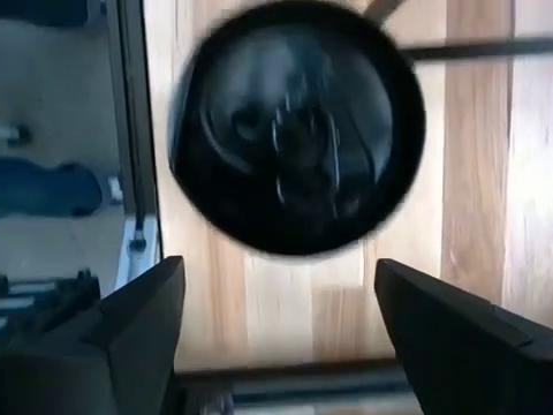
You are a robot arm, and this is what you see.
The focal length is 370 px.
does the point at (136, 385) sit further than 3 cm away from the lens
Yep.
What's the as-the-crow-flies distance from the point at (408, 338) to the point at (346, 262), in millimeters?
Approx. 160 mm.
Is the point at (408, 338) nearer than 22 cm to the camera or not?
Yep.
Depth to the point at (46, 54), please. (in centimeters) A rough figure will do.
Approx. 95 cm.
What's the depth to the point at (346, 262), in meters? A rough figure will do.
Approx. 0.25 m.
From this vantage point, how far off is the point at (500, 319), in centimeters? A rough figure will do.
Approx. 7 cm.
